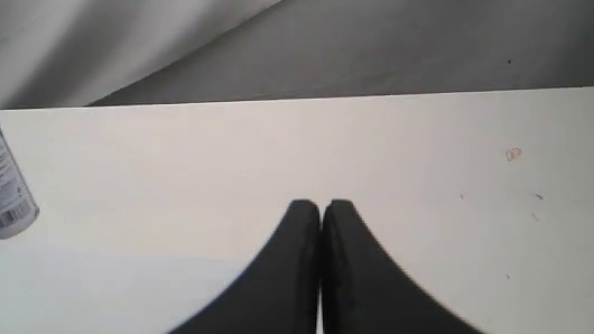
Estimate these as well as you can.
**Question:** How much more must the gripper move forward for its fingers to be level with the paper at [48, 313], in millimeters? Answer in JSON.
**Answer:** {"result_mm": 260}

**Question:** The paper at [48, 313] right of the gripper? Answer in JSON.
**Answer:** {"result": false}

